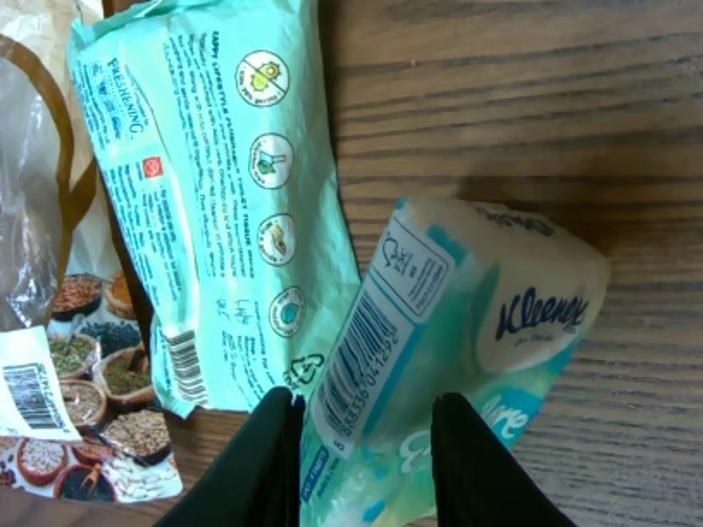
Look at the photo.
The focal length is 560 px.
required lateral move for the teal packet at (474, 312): Right
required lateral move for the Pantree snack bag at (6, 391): Left
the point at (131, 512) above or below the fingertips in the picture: Below
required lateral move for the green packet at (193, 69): Left
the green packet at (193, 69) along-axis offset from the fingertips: 7 cm
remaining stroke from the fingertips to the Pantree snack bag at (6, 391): 6 cm
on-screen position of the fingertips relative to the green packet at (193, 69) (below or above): Below
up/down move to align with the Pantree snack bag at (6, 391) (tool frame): 5 cm down
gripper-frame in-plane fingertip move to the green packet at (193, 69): 5 cm left / 5 cm up
